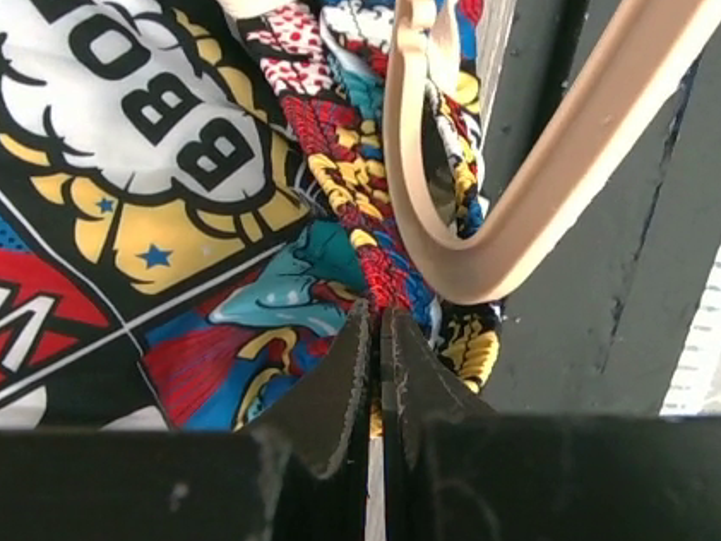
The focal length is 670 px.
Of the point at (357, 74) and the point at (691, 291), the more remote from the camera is the point at (691, 291).
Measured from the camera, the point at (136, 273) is 10.2 inches away.
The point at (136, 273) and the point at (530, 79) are 7.2 inches apart.
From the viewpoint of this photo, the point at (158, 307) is 10.4 inches away.
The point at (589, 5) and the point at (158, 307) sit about 8.5 inches from each other.
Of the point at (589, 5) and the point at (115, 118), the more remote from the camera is the point at (589, 5).
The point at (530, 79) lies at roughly 11.4 inches from the camera.
